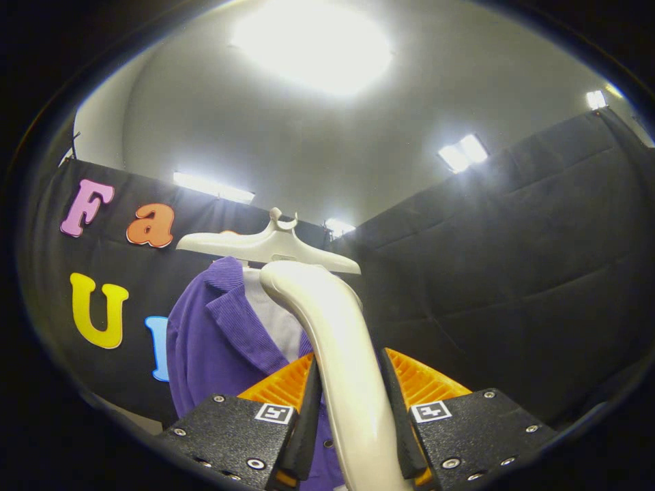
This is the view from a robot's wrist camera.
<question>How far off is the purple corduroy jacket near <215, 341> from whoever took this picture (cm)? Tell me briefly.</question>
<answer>In camera coordinates, the purple corduroy jacket near <215, 341> has a depth of 24.3 cm.</answer>
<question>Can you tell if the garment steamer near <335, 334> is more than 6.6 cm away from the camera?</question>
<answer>yes</answer>
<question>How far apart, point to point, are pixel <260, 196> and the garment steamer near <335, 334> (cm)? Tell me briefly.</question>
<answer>Pixel <260, 196> and the garment steamer near <335, 334> sit about 275.4 cm from each other.</answer>
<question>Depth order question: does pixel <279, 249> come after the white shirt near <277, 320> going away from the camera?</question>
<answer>yes</answer>
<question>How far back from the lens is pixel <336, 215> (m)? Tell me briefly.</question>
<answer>The camera is separated from pixel <336, 215> by 3.166 m.</answer>
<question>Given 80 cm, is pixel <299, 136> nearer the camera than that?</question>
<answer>no</answer>
